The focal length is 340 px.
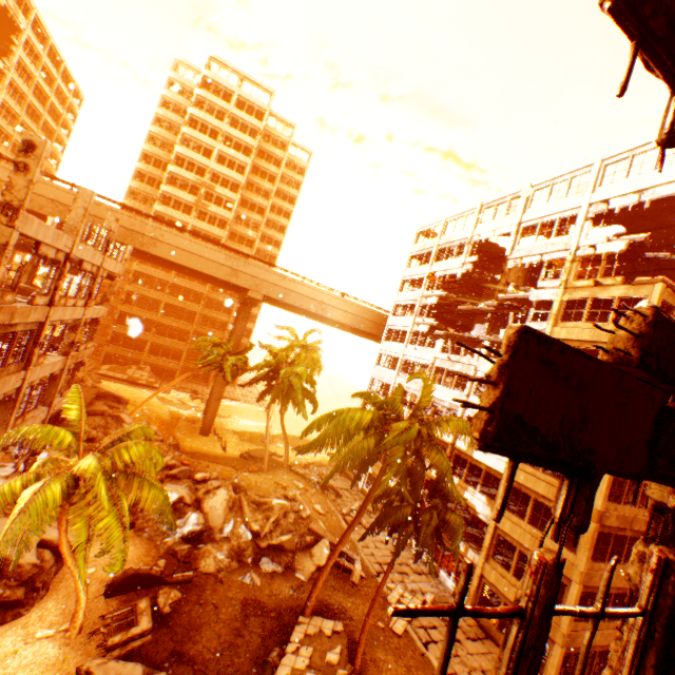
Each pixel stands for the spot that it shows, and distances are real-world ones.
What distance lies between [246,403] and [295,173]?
4386cm

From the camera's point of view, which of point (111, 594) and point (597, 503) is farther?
point (597, 503)

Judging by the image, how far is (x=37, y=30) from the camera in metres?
44.9

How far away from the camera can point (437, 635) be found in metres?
18.0

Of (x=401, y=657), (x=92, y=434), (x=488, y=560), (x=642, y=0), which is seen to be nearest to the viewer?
(x=642, y=0)

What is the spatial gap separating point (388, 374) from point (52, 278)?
1131 inches

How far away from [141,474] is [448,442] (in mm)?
20809

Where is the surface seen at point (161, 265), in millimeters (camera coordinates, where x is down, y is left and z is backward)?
(-8991, 21853, -42000)

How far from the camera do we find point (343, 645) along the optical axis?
14.5 meters

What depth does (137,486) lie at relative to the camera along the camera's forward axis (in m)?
10.7

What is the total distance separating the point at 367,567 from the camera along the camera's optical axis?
71.6ft

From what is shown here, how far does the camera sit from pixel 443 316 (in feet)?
136

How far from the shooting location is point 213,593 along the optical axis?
15789 mm

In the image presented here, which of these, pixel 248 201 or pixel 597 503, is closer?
pixel 597 503

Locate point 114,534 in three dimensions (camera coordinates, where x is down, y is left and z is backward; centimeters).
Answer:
(543, 615, -931)

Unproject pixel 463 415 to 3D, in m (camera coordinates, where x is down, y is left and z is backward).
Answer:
(5.87, -9.54, -25.55)

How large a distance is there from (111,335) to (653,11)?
183 feet

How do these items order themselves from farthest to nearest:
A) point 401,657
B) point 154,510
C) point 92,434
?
point 92,434 → point 401,657 → point 154,510

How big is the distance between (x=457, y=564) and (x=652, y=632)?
23916 mm

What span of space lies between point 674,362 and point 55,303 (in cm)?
2008

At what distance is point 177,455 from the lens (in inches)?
1025

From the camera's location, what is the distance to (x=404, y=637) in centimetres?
1719

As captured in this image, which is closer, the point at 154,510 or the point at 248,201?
the point at 154,510
